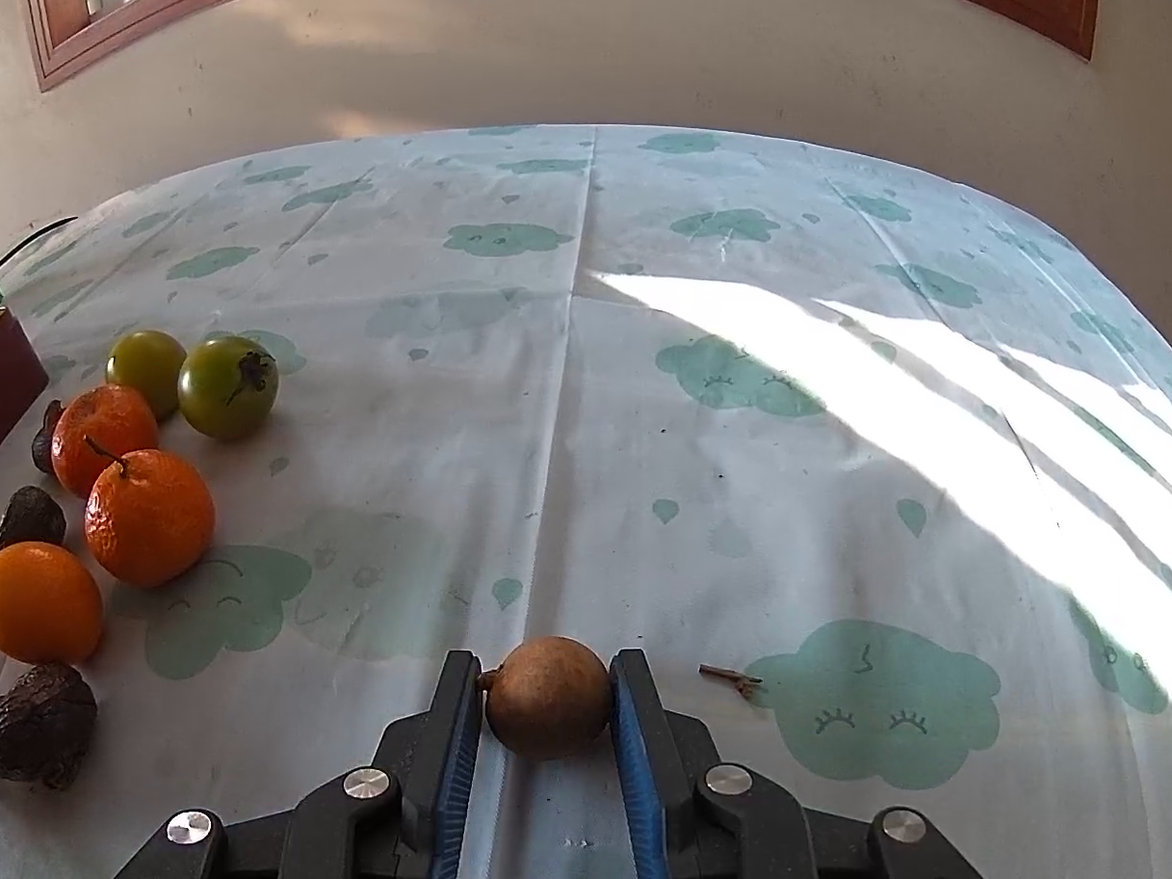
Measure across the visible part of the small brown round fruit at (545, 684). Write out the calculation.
Real span ≈ 2.4 cm
Endpoints: (538, 638), (558, 758)
Span in pixels = sqrt((558 - 538)^2 + (758 - 638)^2) = 122 px
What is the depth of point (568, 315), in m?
0.225
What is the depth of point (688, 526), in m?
0.156
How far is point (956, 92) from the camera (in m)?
0.431
